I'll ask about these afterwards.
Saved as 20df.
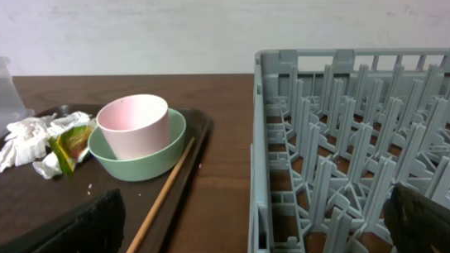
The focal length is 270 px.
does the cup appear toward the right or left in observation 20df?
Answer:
Left.
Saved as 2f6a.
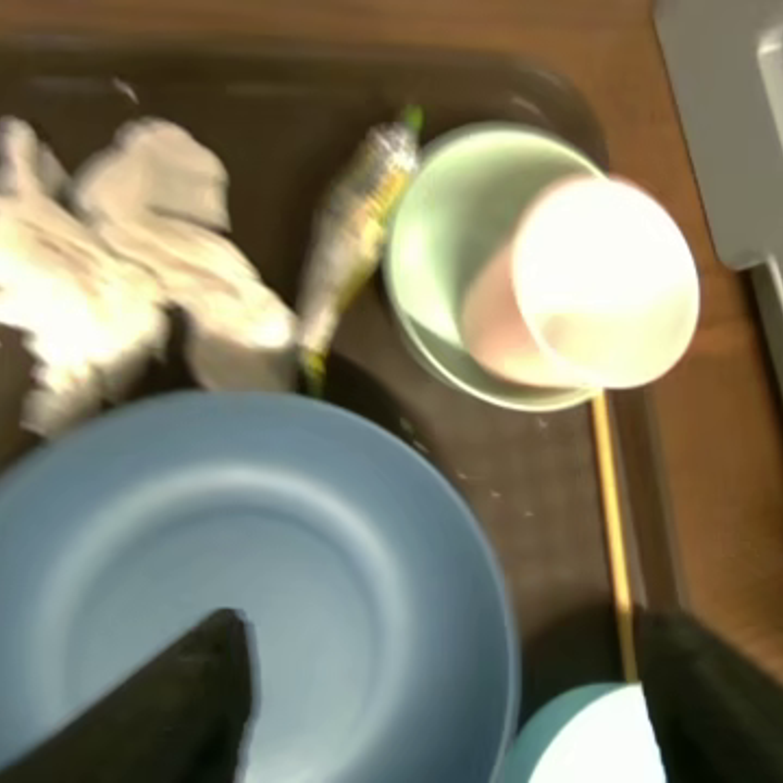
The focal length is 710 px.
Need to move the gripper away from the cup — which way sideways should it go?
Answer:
Left.
